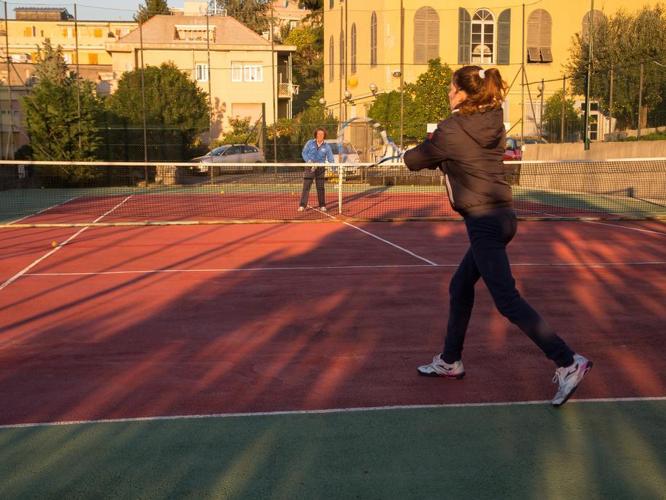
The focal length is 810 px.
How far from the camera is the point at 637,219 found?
16.1m

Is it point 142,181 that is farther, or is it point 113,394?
point 142,181

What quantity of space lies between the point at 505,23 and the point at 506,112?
177 inches

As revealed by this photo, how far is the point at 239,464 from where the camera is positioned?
376 cm

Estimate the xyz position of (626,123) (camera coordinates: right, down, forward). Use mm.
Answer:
(9987, -4309, 27702)

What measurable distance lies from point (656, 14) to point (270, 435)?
3168 cm

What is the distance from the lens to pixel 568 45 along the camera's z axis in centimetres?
3978

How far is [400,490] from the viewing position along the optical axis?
11.4 ft

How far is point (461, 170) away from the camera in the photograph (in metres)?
4.56

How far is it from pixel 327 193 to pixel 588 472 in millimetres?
21059

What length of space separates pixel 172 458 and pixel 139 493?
38cm

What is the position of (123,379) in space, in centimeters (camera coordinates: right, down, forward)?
(-135, 83, 520)

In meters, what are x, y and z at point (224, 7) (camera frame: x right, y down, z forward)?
(-9.82, -21.82, 73.05)

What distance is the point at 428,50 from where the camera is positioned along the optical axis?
38817 millimetres

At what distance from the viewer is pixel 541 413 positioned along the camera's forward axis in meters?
4.49

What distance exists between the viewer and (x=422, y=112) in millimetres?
34155

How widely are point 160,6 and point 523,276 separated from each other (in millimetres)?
64957

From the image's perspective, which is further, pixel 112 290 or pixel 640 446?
pixel 112 290

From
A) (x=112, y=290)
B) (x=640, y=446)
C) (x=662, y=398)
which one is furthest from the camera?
(x=112, y=290)

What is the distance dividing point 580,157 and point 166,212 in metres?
14.0

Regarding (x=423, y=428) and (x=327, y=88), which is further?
(x=327, y=88)

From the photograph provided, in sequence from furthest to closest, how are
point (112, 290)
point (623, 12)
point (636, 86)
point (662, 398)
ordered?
point (623, 12)
point (636, 86)
point (112, 290)
point (662, 398)

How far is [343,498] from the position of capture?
3.39 m
